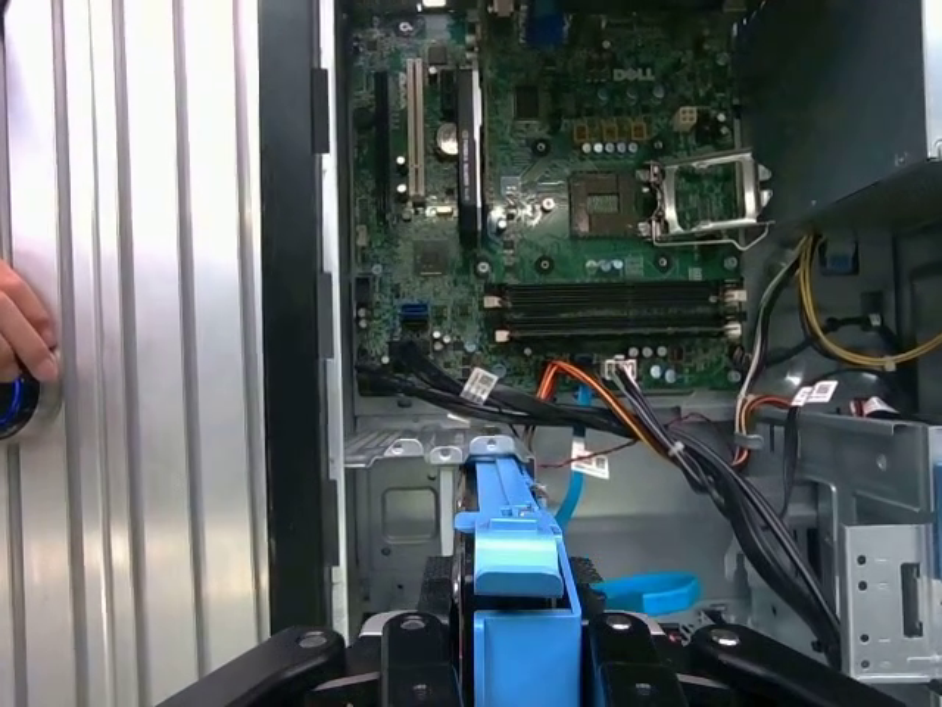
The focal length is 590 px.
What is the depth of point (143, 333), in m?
0.385
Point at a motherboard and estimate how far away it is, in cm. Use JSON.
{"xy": [554, 176], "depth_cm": 37.1}
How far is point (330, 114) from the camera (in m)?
0.217
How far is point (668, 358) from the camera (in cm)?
36.2
